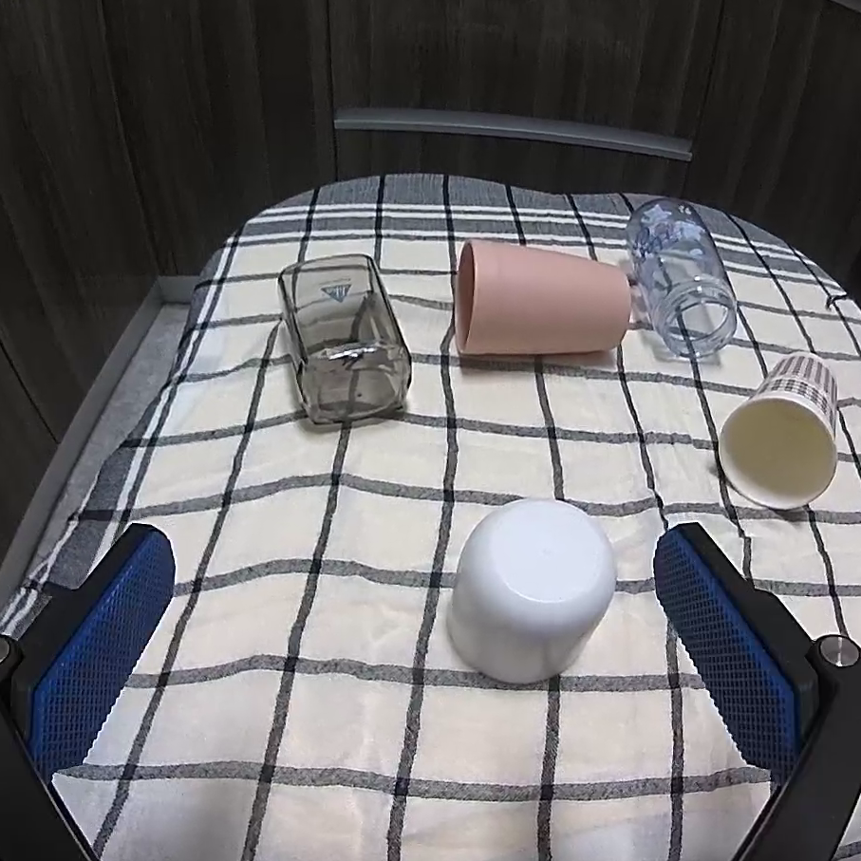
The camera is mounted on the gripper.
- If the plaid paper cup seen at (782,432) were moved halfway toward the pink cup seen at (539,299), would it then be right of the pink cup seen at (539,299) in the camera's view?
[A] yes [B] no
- A
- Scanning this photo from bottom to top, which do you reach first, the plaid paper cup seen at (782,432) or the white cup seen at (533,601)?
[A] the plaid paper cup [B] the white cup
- B
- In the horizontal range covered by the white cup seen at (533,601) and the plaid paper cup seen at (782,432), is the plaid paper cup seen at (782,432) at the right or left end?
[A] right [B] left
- A
